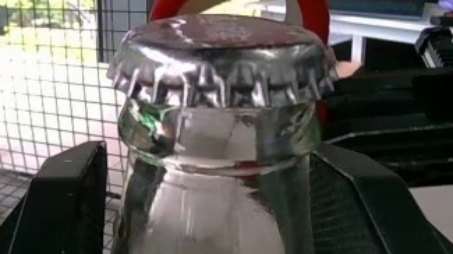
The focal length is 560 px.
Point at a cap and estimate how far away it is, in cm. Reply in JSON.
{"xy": [202, 60], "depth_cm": 7.5}
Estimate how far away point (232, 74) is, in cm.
7.4
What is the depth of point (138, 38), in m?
0.083
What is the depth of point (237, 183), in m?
0.080
